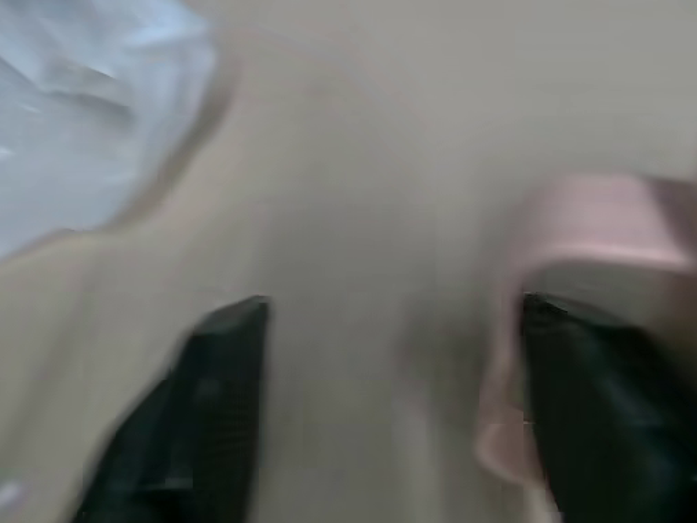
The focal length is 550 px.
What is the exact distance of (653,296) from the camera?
3.02 inches

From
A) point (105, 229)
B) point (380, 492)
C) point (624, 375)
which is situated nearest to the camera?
point (624, 375)

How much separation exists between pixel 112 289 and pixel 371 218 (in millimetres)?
82

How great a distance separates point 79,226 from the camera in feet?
0.59

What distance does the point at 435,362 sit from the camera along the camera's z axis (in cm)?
13.6

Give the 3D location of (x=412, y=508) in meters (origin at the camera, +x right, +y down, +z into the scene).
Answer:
(0.013, 0.051, 0.111)

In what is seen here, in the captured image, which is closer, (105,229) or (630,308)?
(630,308)

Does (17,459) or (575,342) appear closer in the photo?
(575,342)

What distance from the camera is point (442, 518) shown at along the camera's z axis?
0.11m

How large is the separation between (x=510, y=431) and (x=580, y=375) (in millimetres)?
43

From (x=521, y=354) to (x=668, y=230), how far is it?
0.03 meters

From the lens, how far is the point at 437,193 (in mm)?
179

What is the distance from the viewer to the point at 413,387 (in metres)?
0.13

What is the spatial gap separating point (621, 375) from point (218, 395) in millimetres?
52

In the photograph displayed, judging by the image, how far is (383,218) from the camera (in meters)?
0.17

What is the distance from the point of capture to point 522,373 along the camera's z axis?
3.95 inches

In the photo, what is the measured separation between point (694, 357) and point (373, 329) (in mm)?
80

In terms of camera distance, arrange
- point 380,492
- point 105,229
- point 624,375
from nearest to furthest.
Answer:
1. point 624,375
2. point 380,492
3. point 105,229

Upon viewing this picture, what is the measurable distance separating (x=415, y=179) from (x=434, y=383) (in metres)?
0.08

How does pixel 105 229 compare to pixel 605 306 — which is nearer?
pixel 605 306

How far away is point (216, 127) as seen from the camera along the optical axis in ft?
0.68

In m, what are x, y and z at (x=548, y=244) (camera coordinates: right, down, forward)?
(0.031, -0.003, 0.084)

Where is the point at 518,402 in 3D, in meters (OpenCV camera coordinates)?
(0.034, 0.028, 0.108)
